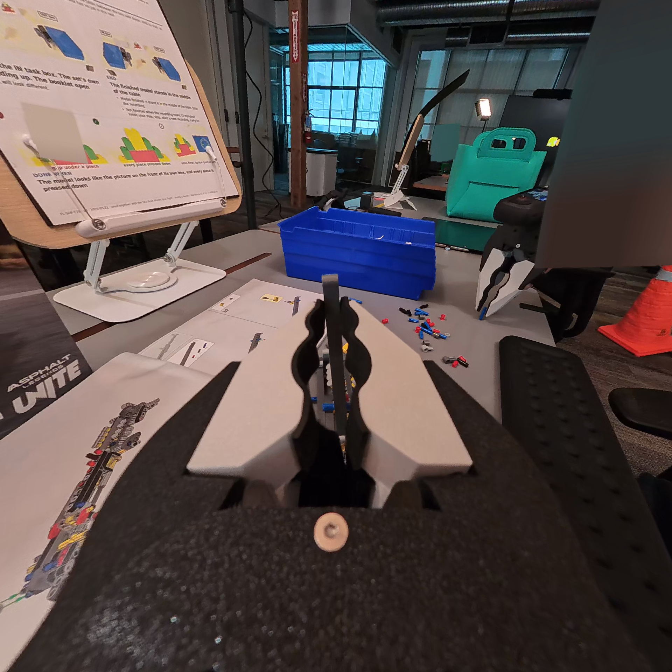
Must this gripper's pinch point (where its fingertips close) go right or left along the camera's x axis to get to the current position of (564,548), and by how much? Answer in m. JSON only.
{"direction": "right", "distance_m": 0.042}

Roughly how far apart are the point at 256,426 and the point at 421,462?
4.1 centimetres

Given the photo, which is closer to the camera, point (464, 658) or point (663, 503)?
point (464, 658)

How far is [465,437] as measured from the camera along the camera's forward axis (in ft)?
0.233

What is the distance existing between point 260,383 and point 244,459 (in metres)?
0.026

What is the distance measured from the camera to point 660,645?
15.3 centimetres

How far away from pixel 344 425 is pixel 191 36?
554.6 cm

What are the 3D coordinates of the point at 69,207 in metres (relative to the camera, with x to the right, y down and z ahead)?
(-0.294, -0.142, 0.311)

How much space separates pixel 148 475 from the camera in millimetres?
62

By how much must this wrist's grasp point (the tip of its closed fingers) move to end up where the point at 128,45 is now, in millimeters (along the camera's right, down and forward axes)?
(-273, -369, 219)

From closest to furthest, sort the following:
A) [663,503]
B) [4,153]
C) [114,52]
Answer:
[4,153]
[663,503]
[114,52]

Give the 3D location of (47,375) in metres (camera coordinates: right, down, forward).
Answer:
(-0.268, 0.036, 0.261)

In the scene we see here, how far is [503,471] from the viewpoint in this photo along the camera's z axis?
6.3 cm

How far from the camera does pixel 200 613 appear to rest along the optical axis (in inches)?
1.61

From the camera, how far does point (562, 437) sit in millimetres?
264

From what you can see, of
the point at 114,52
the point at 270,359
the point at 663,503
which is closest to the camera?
the point at 270,359

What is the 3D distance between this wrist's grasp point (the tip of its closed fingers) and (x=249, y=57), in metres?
6.377

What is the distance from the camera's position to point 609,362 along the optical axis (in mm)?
1611

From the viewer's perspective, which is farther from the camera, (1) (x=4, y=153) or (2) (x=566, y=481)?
(1) (x=4, y=153)

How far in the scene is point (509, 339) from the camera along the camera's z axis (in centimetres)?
40.7

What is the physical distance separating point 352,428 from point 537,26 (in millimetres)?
7483

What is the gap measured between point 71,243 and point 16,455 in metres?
0.223

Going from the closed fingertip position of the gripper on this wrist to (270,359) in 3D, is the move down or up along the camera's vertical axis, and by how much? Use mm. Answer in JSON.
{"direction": "down", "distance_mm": 22}

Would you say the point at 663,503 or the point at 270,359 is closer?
the point at 270,359

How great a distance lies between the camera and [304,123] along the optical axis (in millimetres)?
3992

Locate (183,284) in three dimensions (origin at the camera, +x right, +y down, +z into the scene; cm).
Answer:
(-27.2, -9.2, 50.4)

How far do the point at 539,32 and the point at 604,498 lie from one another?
7.374 meters
